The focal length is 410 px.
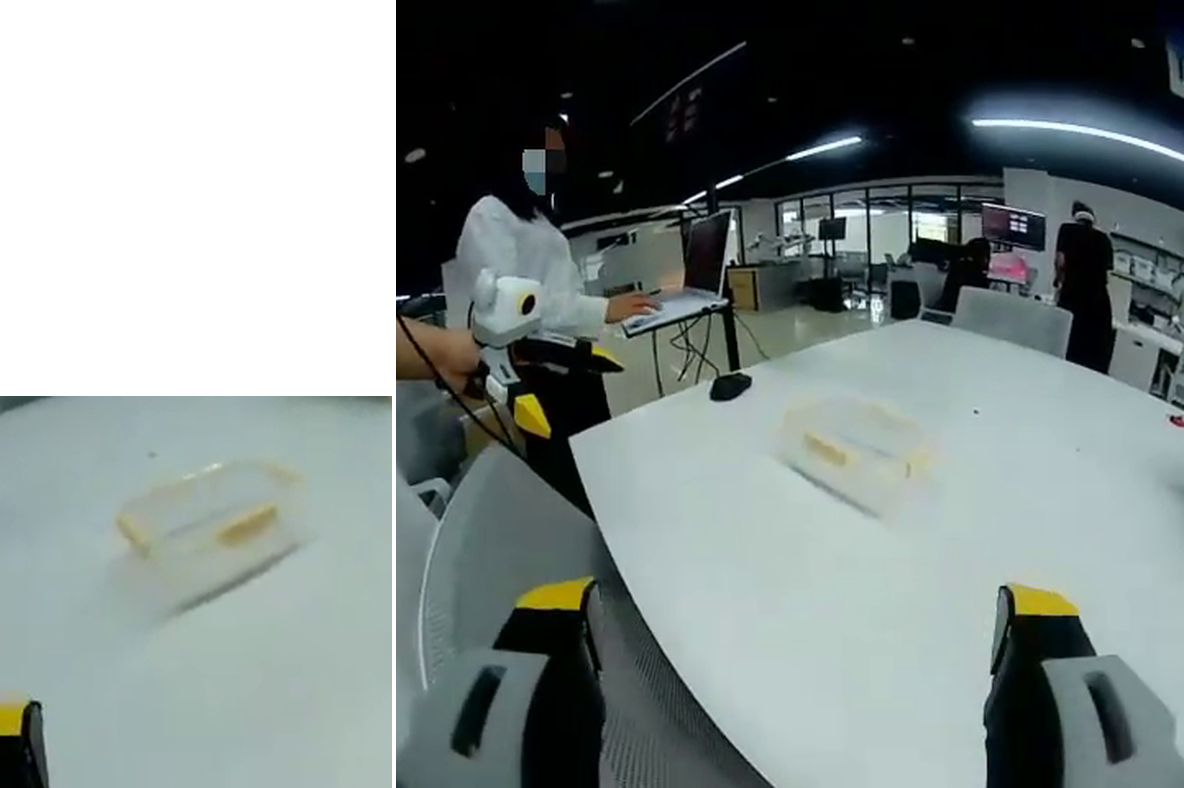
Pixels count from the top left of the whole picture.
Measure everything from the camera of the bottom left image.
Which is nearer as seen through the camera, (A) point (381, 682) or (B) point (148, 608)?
(A) point (381, 682)

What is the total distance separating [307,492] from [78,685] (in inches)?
14.63

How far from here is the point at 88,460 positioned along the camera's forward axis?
2.172ft

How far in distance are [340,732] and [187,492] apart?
0.317 meters

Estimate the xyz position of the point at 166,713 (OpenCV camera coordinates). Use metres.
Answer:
(-0.026, 0.093, 0.308)

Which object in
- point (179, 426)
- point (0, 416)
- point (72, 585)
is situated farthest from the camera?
point (0, 416)

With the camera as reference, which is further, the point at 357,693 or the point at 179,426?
the point at 179,426

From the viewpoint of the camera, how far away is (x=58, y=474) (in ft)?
2.099

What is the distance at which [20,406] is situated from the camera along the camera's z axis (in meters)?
1.031

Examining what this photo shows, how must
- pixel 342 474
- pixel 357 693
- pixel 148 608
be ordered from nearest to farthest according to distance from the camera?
pixel 357 693 → pixel 148 608 → pixel 342 474

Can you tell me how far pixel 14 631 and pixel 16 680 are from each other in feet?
0.201

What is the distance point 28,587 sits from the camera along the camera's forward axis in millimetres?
436

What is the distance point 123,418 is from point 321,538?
1.864 feet

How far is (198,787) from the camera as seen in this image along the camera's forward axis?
26.1cm

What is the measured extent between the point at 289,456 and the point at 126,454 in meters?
0.273

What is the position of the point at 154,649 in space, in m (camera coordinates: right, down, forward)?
(-0.037, 0.050, 0.356)

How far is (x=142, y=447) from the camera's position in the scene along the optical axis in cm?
67.9

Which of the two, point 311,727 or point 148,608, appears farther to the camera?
point 148,608

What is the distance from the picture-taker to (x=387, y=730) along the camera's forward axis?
265 mm

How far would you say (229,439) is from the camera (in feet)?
2.184

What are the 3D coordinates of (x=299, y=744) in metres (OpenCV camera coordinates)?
(0.068, 0.110, 0.273)

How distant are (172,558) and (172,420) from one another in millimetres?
508

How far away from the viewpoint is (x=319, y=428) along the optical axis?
67.6 cm
